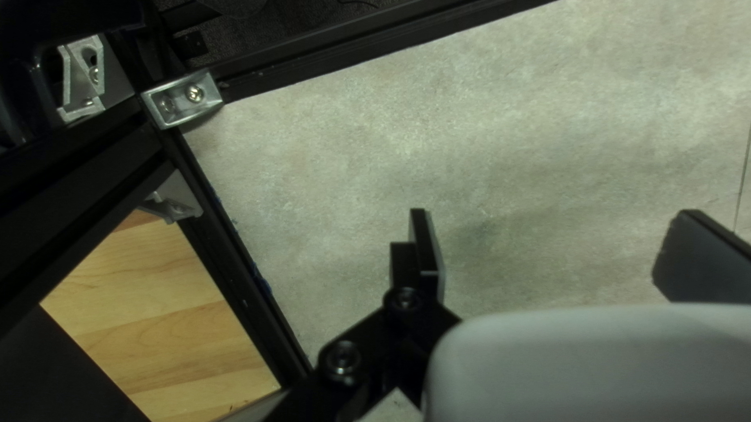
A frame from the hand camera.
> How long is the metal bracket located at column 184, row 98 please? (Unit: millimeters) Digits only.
35
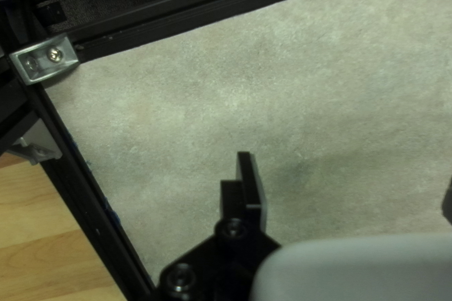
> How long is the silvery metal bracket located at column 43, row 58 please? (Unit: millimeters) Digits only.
35
